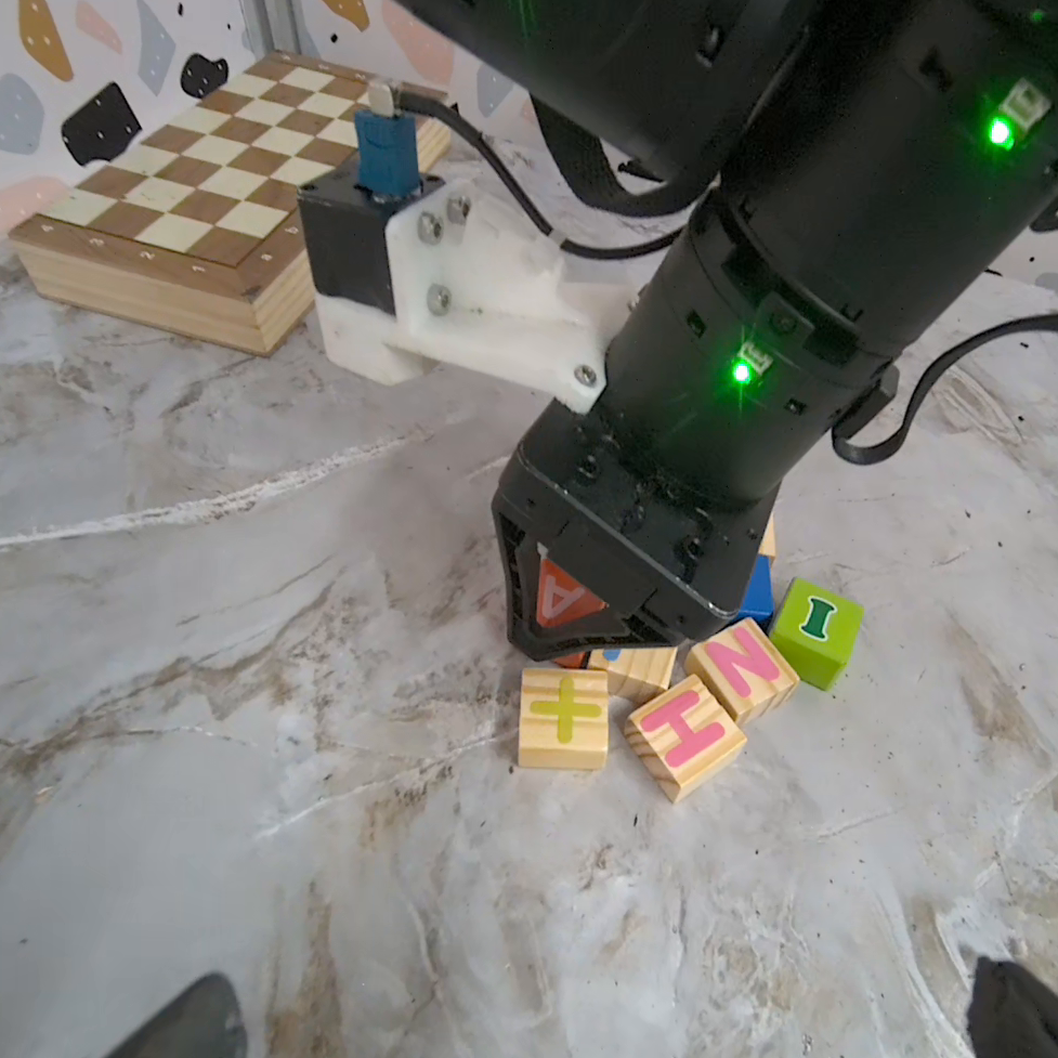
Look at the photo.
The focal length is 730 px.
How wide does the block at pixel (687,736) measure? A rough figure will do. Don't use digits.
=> Three centimetres
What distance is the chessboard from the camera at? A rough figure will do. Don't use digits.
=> Thirty-four centimetres
